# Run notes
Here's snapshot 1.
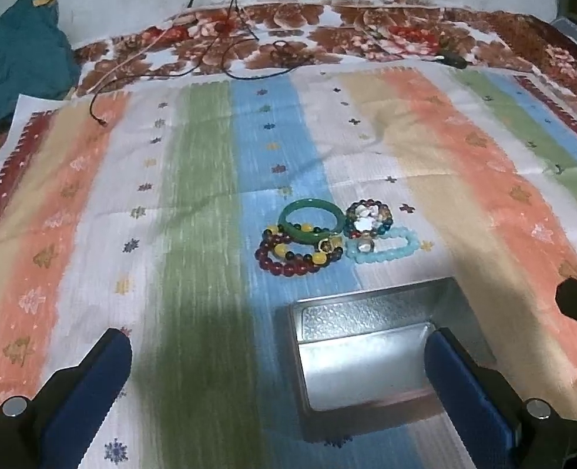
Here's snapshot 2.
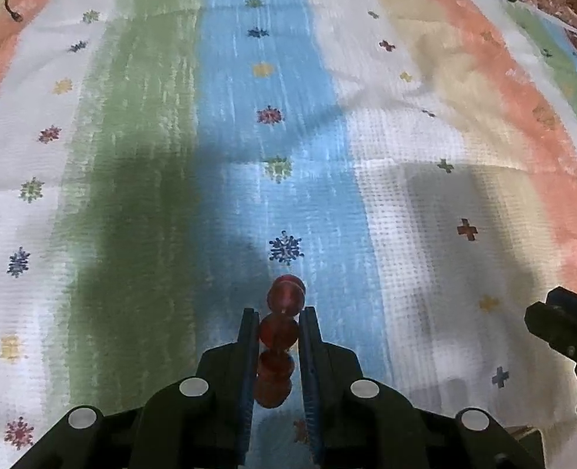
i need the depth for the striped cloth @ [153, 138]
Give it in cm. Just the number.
25.8
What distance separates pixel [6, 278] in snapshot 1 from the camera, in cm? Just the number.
36.3
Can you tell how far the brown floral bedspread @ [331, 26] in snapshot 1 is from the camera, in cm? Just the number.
86.5
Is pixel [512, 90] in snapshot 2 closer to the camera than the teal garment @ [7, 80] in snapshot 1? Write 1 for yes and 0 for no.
1
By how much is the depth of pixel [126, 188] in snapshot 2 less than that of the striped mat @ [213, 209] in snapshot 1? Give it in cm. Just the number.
20.0
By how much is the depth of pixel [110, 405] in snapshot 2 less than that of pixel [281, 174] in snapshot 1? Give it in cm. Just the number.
30.9
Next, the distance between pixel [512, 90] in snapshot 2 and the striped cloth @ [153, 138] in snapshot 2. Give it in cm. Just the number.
40.1
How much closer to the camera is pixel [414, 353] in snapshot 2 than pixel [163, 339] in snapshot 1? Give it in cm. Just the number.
9.2
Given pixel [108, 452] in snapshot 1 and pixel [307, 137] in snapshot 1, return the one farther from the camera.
pixel [307, 137] in snapshot 1
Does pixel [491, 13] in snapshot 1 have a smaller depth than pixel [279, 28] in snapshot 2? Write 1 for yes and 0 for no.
0
